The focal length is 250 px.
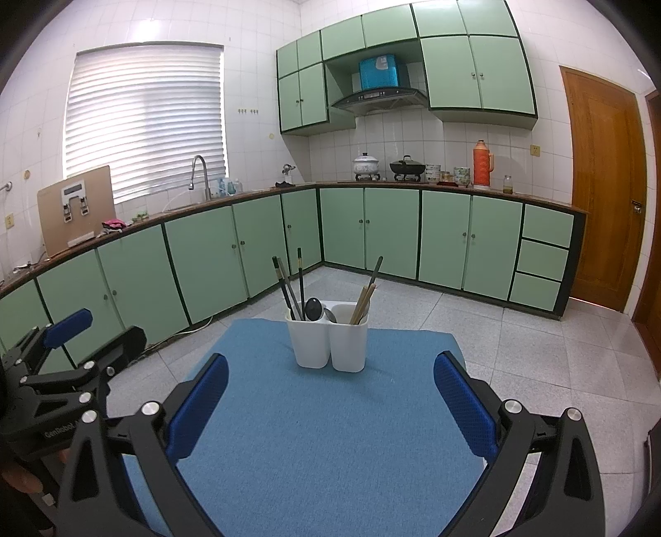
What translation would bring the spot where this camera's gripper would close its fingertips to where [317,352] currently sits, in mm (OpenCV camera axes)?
(-26, 105, 360)

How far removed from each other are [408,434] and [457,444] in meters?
0.087

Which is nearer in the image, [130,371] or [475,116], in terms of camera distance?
[130,371]

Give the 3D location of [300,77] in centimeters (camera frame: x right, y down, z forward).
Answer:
(-30.4, -203.9, 190.9)

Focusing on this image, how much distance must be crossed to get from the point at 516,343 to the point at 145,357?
7.569 ft

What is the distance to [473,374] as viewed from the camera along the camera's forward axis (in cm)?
105.2

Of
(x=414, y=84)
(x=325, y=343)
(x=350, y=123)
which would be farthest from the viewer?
(x=350, y=123)

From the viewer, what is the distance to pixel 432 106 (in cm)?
139.9

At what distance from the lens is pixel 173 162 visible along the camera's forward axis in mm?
1588

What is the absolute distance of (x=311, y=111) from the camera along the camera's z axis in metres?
2.019

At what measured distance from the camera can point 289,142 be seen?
2483 mm

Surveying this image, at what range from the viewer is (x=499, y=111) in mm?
1132

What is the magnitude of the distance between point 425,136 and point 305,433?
7.861 ft

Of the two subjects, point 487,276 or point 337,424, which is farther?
point 487,276

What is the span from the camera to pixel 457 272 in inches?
66.71

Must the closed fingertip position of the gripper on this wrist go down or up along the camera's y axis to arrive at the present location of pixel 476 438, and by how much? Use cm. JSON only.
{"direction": "down", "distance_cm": 2.4}

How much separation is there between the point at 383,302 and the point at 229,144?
1.924 metres

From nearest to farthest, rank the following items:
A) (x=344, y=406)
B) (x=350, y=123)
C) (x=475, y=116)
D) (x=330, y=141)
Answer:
(x=344, y=406)
(x=475, y=116)
(x=350, y=123)
(x=330, y=141)

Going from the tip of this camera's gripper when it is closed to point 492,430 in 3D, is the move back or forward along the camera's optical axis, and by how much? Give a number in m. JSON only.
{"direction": "back", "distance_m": 0.065}

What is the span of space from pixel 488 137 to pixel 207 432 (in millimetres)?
2473

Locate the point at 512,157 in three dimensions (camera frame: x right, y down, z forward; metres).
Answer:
(1.515, -1.029, 1.512)

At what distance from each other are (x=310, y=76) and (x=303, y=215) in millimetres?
1430

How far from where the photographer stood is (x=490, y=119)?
137.2 centimetres

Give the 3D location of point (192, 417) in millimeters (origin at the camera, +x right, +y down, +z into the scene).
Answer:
(-53, 53, 77)

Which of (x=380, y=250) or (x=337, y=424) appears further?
(x=380, y=250)

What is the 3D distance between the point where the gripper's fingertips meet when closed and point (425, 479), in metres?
0.314

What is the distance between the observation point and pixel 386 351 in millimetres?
546
